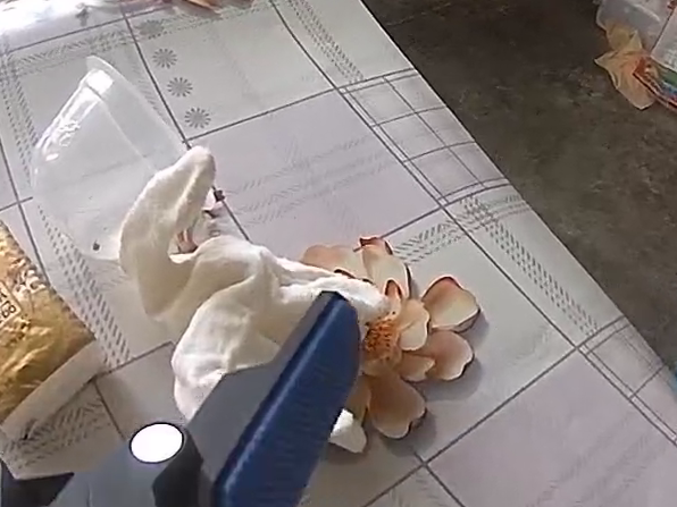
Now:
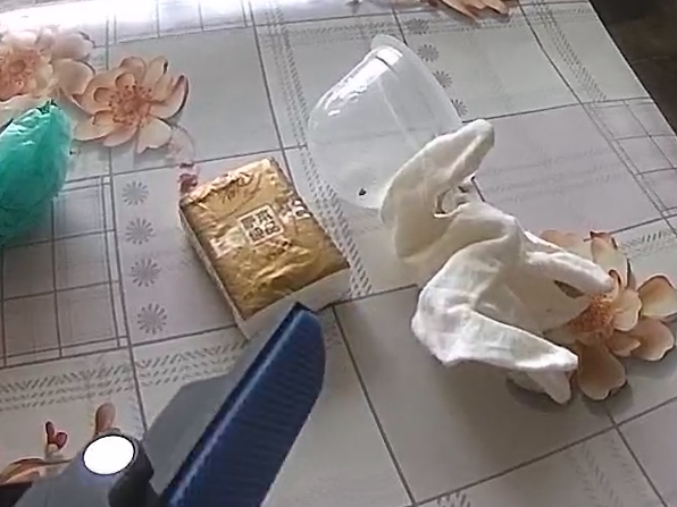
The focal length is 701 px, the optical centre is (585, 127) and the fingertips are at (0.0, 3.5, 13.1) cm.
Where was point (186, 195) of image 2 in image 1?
out of view
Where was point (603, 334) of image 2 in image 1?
[391, 358]
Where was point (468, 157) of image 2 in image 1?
[190, 192]
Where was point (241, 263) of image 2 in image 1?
out of view
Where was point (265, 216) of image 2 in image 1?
out of view
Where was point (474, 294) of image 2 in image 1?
[226, 355]
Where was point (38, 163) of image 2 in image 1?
out of view
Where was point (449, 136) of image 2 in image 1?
[168, 171]
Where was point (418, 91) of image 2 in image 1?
[137, 116]
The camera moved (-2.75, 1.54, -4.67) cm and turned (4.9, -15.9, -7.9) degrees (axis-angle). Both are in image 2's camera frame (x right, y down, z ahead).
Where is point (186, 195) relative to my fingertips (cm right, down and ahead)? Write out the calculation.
In image 1: out of view, so can't triangulate
Depth ≈ 28.0 cm
Right of the camera ≈ -18.1 cm
Down from the camera ≈ 3.1 cm
From the fingertips = (right, down, depth) - fingertips = (-18.1, 3.1, 28.0) - (0.0, 3.5, 13.1) = (-18.1, -0.4, 14.9) cm
Between the fingers? no
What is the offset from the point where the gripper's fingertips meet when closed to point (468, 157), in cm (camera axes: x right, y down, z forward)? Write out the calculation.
In image 1: (190, 192)
Lens distortion: too large to triangulate
Depth ≈ 28.6 cm
Right of the camera = (x - centre x) × depth / focal length = (468 - 585) × 28.6 / 701 = -4.8 cm
Down from the camera = (y - centre y) × depth / focal length = (157 - 127) × 28.6 / 701 = 1.2 cm
From the fingertips = (right, down, depth) - fingertips = (-4.8, 1.2, 28.6) - (0.0, 3.5, 13.1) = (-4.8, -2.3, 15.5) cm
Between the fingers? no
